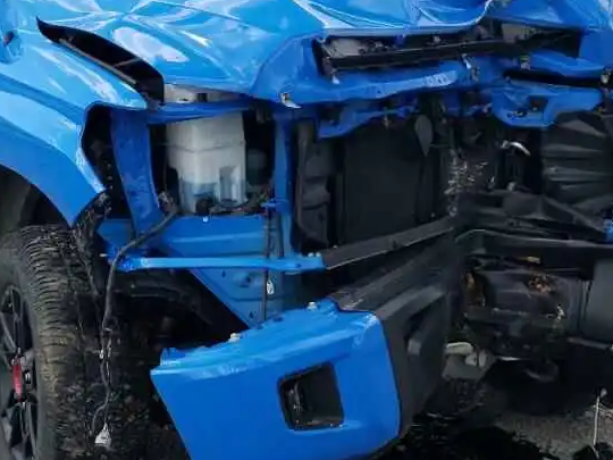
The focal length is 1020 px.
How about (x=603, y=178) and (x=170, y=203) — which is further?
(x=603, y=178)

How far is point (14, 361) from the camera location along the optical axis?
2942 millimetres

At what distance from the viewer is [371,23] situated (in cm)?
246

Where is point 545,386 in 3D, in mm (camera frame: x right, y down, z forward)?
(684, 449, 2983)

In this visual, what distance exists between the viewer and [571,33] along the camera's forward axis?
110 inches

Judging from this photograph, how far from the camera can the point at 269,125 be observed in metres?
2.51

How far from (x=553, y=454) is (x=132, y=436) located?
148 cm

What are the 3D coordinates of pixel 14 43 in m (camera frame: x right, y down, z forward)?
(-0.86, -0.55, 2.93)

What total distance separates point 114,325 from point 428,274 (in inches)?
31.9

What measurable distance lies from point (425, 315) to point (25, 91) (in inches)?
48.9

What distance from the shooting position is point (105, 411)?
8.59 feet

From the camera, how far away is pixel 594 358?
2814 millimetres

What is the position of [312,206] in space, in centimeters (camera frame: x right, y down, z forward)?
(1, -6, 254)

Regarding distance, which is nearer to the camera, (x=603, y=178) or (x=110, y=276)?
(x=110, y=276)

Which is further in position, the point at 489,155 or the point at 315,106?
the point at 489,155

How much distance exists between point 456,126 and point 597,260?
1.71 feet

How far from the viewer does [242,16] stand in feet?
7.89

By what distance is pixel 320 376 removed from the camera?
2318mm

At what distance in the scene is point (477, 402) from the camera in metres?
2.95

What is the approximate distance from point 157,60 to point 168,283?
0.58m

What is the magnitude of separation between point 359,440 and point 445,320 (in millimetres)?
413
